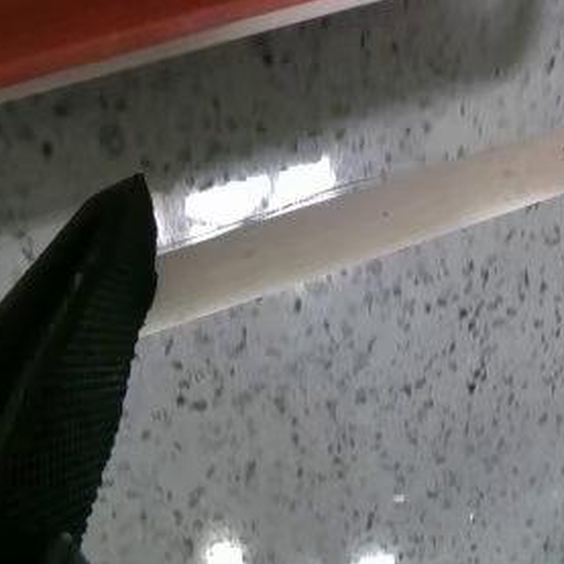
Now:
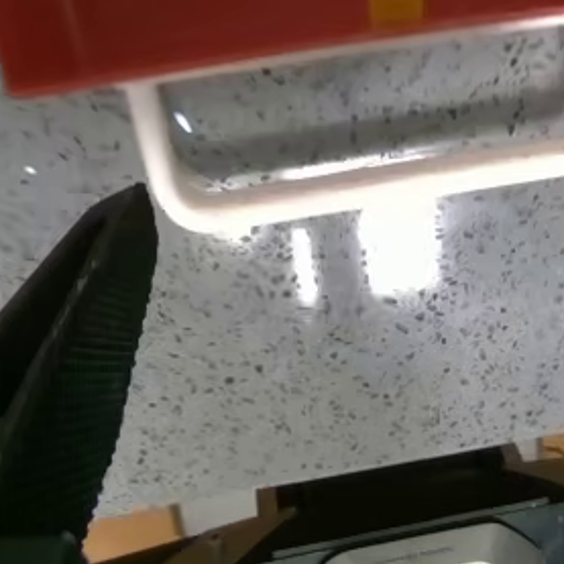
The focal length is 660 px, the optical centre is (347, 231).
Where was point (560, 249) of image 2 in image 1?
[529, 479]
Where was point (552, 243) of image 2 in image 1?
[521, 477]
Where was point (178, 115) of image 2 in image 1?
hidden
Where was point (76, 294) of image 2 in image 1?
on the gripper
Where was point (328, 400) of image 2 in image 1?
out of view
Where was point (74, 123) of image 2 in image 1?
out of view
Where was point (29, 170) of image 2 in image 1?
out of view
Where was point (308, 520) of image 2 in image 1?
out of view
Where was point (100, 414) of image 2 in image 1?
on the gripper
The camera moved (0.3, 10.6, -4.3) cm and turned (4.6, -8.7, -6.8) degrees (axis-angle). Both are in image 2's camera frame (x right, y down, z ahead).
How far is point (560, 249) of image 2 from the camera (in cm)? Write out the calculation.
Match in image 1: (529, 479)
Lens distortion: small
Without the rotation = (529, 479) rotated by (-4.6, 8.7, 6.8) degrees = (614, 585)
Disparity in y = 585 - 249 = 336 px
Pixels from centre = 585 - 231 = 354 px
Depth = (focal length * move down - pixels from centre * move ahead) / disparity = (660 * 10.6 - 354 * (-4.3)) / 336 = (6996 - (-1522.2)) / 336 = 8518.2 / 336 = 25.4 cm
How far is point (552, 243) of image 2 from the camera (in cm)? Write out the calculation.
Match in image 1: (521, 477)
Lens distortion: small
Without the rotation = (521, 477) rotated by (-4.6, 8.7, 6.8) degrees = (605, 581)
Disparity in y = 581 - 243 = 338 px
Pixels from centre = 581 - 231 = 350 px
Depth = (focal length * move down - pixels from centre * move ahead) / disparity = (660 * 10.6 - 350 * (-4.3)) / 338 = (6996 - (-1505)) / 338 = 8501 / 338 = 25.2 cm
